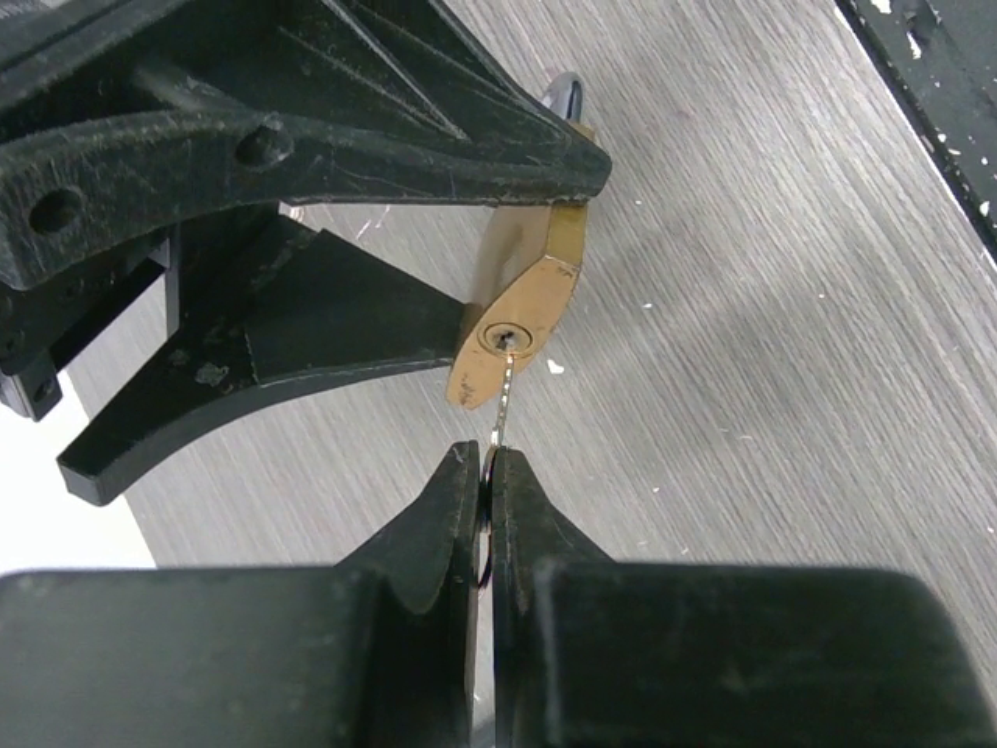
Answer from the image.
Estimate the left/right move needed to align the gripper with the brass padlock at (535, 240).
Right: 1.2cm.
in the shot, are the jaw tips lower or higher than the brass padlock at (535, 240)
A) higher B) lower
B) lower
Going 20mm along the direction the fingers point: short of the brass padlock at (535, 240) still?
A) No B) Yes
B) Yes
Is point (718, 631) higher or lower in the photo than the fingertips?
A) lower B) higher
A) lower
